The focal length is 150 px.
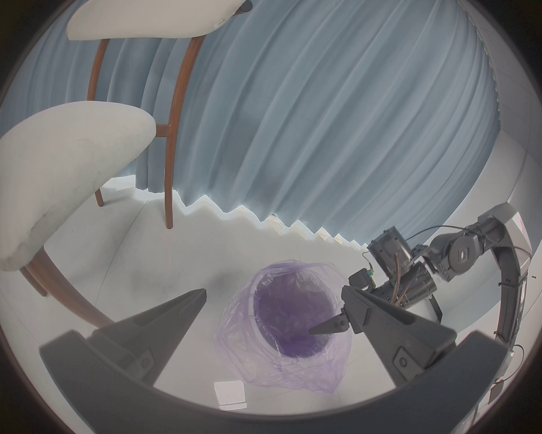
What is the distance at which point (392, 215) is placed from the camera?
3.222 ft

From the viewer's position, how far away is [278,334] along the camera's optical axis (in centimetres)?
34.9

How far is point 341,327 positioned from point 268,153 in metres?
0.664

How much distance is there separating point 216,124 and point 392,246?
61.9 cm

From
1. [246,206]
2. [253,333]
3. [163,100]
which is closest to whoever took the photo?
[253,333]

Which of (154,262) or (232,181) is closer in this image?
(154,262)

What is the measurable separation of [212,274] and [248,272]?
0.146 m

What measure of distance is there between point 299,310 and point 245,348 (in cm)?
20.5

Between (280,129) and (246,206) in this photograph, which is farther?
(246,206)

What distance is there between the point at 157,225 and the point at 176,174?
24.1 centimetres

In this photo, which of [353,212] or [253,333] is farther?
[353,212]

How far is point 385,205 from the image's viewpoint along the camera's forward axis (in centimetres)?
90.1

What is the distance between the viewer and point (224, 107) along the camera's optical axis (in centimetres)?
44.5

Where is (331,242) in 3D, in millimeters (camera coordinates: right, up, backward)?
(456, -195, -1040)

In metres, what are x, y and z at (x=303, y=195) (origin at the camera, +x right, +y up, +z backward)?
(0.173, 0.109, -0.752)

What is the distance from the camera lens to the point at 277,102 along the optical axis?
0.427 m

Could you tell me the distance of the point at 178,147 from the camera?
0.507 meters

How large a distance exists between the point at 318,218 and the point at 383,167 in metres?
0.515

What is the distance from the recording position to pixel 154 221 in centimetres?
51.2

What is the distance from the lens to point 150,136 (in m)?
0.166

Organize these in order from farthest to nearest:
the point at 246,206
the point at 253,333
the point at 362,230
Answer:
the point at 362,230 → the point at 246,206 → the point at 253,333

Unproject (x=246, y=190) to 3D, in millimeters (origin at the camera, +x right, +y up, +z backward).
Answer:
(-121, 135, -746)

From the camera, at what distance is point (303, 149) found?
0.556 m
